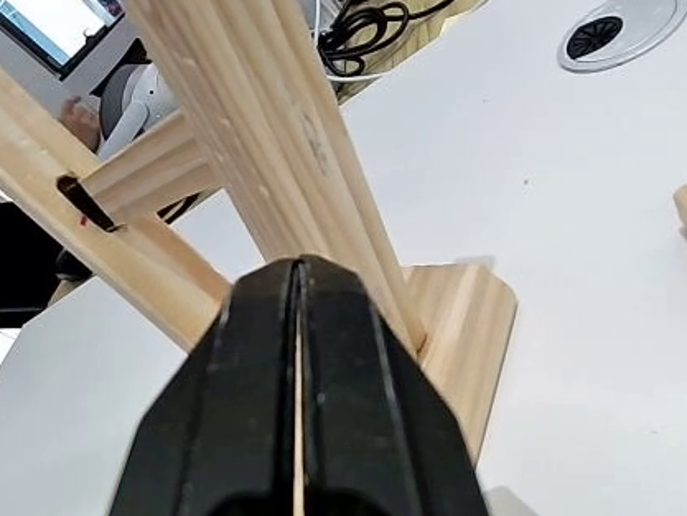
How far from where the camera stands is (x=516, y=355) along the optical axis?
190 mm

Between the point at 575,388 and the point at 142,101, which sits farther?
the point at 142,101

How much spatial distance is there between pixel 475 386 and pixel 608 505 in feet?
0.15

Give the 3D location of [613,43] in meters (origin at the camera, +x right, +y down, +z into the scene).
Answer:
(0.130, -0.104, 0.253)

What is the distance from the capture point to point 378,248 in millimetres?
158

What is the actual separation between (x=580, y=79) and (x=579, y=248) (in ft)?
0.34

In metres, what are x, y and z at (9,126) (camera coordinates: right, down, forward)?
(-0.132, -0.052, 0.185)

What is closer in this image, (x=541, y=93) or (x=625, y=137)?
(x=625, y=137)

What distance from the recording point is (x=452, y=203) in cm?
25.9

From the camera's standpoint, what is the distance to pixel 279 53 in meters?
0.12

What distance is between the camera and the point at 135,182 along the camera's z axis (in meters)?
0.18

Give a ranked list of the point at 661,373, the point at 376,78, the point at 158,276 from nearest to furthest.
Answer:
the point at 661,373 → the point at 158,276 → the point at 376,78

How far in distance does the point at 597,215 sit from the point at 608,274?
0.03 meters

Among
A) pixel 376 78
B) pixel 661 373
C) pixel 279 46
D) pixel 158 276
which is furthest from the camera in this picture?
pixel 376 78

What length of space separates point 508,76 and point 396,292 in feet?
0.61

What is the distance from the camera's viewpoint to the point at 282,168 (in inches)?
4.94

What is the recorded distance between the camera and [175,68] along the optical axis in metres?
0.11

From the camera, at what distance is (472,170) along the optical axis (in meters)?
0.27

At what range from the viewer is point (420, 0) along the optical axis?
0.47m

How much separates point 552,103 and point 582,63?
0.03 meters

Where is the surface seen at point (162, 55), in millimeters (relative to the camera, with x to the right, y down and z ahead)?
(-42, -47, 112)

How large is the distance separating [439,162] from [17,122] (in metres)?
0.21

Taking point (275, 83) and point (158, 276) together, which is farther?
point (158, 276)
